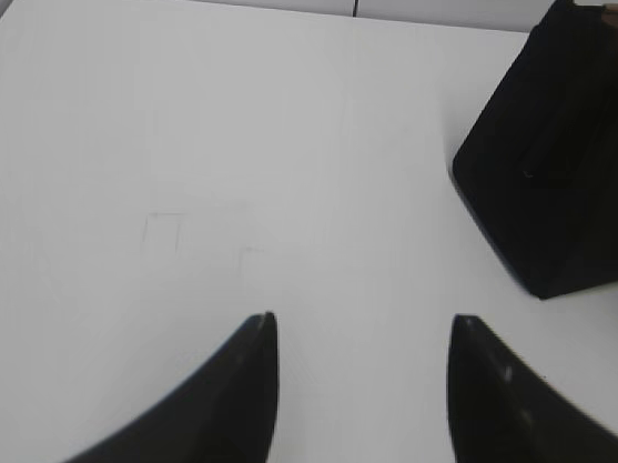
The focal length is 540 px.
Operator: How much approach distance remains between the fingertips and the bag located at [600, 101] (cm)? A rough figure will do. Answer in a sentence.
Robot: It's 23 cm.
Operator: how far should the hand go to the side and up or down to be in front of the bag located at [600, 101]
[cm] A rough figure will do. Answer in a sentence.
Robot: I'd say 14 cm to the right and 2 cm up.
